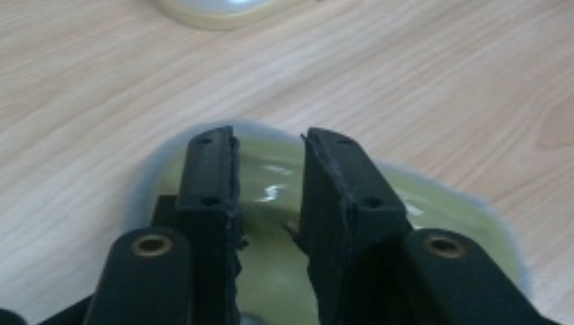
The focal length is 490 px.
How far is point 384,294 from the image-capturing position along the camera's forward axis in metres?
0.084

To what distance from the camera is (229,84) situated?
214 mm

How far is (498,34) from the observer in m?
0.263

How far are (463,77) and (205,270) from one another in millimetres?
200

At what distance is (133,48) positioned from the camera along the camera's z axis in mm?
214

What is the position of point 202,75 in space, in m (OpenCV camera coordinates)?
(-0.038, -0.039, 0.214)

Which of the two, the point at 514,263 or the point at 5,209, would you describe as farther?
the point at 514,263

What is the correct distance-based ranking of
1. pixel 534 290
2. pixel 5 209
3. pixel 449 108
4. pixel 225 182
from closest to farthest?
1. pixel 225 182
2. pixel 5 209
3. pixel 534 290
4. pixel 449 108

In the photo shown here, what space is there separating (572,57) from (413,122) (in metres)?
0.104

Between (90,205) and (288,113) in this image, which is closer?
(90,205)

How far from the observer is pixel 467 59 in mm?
250

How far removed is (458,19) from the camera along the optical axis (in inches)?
10.36

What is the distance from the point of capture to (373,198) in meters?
0.083

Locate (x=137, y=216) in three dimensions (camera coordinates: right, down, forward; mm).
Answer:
(-56, 20, 177)

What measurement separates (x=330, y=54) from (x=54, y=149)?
13.2cm

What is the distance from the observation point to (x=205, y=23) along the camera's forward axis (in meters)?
0.223

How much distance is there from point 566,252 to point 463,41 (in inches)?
4.32

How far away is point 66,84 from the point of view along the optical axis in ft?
0.649

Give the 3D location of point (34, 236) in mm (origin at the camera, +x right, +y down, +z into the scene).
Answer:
(-91, 27, 165)

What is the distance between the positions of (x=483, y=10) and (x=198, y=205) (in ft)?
0.794

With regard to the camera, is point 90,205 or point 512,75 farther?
point 512,75

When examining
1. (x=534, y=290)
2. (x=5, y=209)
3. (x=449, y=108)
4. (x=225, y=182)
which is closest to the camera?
(x=225, y=182)
